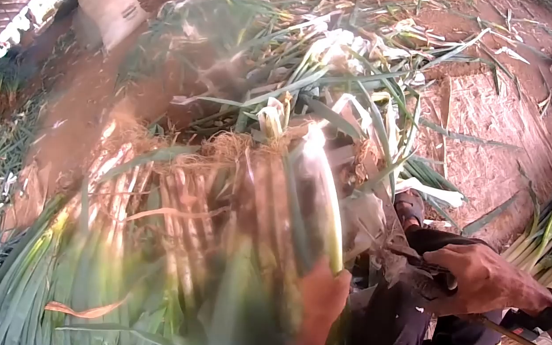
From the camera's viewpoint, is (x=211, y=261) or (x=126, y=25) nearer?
(x=211, y=261)

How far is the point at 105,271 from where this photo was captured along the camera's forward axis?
1.605 feet

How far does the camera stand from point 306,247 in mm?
533

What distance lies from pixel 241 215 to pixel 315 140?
0.23 m

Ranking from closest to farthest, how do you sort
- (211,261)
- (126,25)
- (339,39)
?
(211,261)
(339,39)
(126,25)

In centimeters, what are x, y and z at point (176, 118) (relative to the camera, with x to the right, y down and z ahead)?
(-49.0, -25.7, 126.0)

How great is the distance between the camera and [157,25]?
1.60 meters

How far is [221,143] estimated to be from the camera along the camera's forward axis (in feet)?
2.39

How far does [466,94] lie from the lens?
93.9 centimetres

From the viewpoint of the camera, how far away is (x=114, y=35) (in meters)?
1.89

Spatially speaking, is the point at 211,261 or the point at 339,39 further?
the point at 339,39

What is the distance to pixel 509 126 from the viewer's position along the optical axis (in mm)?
804

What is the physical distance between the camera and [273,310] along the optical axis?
0.48 meters

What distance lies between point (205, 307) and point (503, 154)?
109.7cm

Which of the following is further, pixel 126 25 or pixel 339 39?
pixel 126 25

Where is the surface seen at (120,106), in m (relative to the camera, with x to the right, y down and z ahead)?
(-1.008, -0.405, 1.512)

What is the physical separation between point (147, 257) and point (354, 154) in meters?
0.54

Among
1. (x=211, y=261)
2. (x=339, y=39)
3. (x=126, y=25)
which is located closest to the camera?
(x=211, y=261)

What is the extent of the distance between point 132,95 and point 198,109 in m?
0.67

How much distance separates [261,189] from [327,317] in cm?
32.0

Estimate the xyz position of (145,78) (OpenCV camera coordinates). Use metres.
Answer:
(-0.856, -0.593, 1.551)

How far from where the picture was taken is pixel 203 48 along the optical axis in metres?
1.44

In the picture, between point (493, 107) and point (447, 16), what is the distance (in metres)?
0.76
